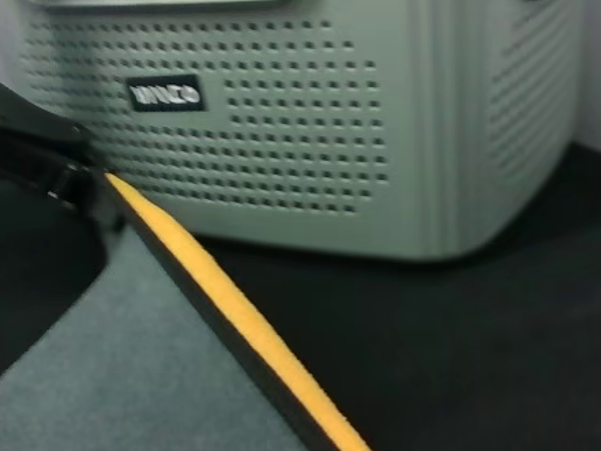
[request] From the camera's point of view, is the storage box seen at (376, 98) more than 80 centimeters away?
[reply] No
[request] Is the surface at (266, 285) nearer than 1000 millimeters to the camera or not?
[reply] Yes
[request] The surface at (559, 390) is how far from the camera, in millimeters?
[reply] 356 millimeters
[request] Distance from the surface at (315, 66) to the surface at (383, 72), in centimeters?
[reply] 3.8 centimeters
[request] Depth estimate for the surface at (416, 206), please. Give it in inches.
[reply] 17.2 inches
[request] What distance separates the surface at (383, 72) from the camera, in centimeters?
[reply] 40.3 centimeters
